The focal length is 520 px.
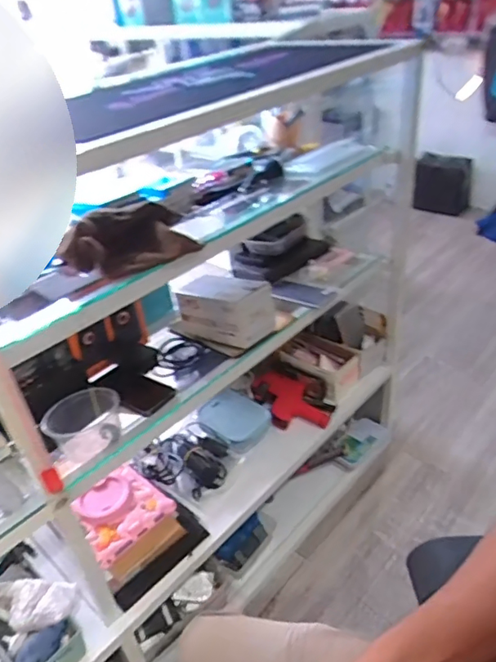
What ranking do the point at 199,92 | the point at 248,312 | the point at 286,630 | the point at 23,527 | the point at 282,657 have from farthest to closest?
the point at 248,312, the point at 199,92, the point at 23,527, the point at 286,630, the point at 282,657

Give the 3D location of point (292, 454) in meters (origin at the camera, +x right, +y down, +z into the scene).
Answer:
(0.100, 0.279, 1.176)

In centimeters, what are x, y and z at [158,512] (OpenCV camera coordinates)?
(-17.4, 35.0, 100.3)

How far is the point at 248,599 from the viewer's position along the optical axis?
3.791 feet

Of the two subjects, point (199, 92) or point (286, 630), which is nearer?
point (286, 630)

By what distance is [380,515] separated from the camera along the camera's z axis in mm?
1324

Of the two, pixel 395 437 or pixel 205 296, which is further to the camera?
pixel 395 437

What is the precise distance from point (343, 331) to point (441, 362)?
0.702 metres

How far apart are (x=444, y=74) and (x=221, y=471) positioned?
198.5cm

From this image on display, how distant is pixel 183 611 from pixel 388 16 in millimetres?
2397

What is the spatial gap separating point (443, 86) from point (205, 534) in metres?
2.138

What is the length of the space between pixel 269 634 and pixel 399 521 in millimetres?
784

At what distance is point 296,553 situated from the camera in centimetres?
124.8

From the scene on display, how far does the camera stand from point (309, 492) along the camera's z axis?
4.452ft

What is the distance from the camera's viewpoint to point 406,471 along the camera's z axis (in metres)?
1.433

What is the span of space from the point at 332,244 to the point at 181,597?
0.873m

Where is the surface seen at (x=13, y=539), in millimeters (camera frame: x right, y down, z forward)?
(-313, 279, 691)

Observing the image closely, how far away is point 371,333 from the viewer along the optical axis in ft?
4.313

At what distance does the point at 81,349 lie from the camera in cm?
96.8

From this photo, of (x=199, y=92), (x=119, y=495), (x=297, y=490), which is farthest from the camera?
(x=297, y=490)

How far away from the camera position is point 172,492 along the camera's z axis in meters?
1.095

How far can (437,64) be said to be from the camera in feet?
7.052

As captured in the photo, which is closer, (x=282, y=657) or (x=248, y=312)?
(x=282, y=657)
